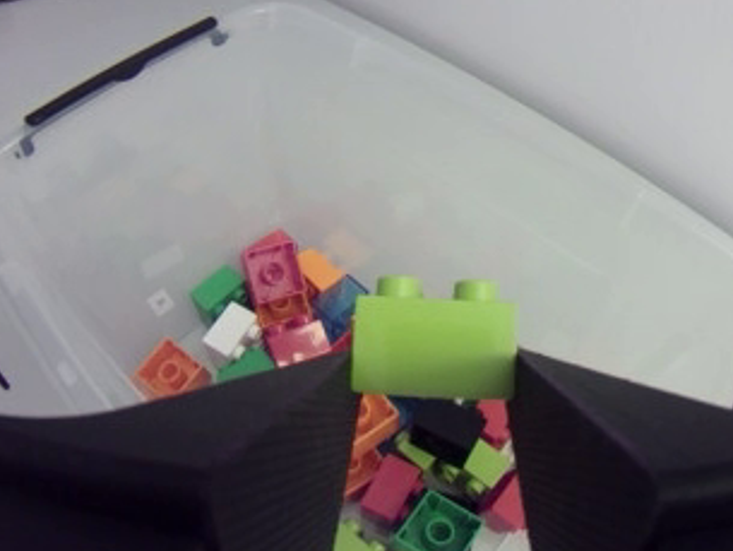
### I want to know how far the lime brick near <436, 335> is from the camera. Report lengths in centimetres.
10.4

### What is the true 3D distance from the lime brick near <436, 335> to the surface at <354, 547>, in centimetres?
18.4

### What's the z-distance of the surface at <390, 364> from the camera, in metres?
0.105

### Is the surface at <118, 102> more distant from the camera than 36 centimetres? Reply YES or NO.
NO.

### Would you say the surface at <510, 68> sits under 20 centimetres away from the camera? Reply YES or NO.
NO.

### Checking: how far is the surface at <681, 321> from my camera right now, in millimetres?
191

